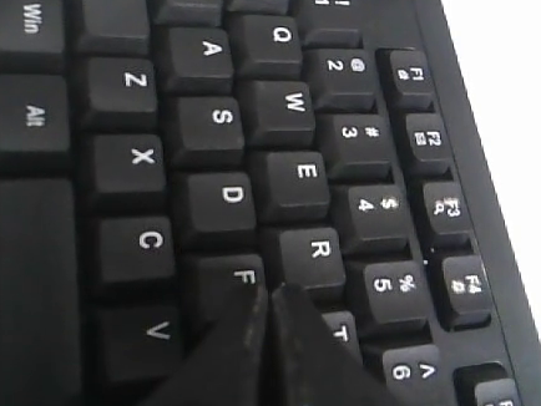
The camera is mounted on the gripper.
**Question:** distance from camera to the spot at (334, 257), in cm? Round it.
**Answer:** It's roughly 14 centimeters from the lens.

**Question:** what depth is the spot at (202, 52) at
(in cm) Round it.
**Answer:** 14 centimeters or so.

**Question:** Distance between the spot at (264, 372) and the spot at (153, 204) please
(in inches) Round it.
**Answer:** 2 inches or so.

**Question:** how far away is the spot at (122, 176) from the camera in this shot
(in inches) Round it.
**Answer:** Close to 5 inches.

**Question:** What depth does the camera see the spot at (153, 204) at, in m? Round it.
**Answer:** Estimated at 0.13 meters.

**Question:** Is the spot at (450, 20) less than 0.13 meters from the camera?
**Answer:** no

